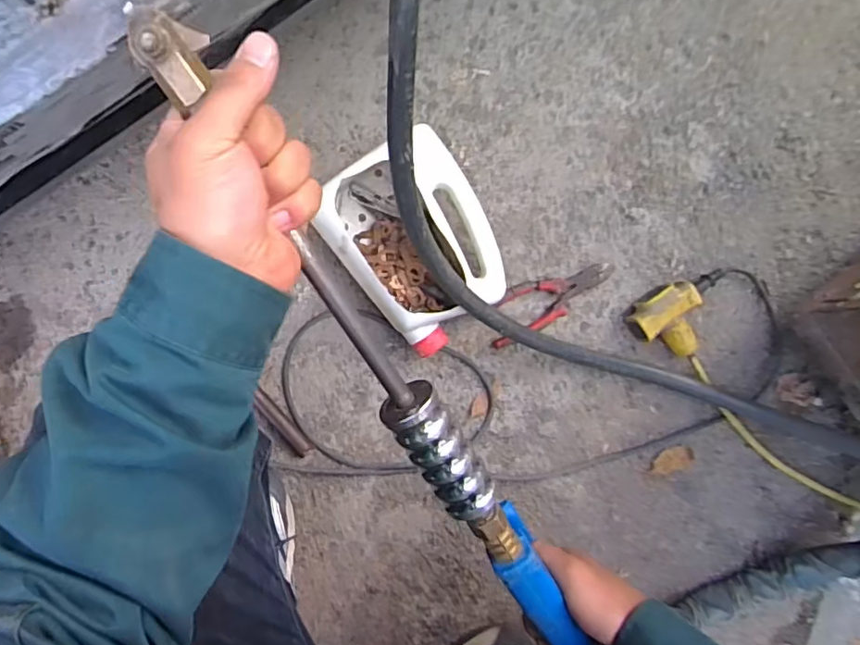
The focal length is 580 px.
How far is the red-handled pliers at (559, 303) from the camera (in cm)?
72.6
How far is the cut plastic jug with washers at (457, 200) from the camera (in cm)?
69.0
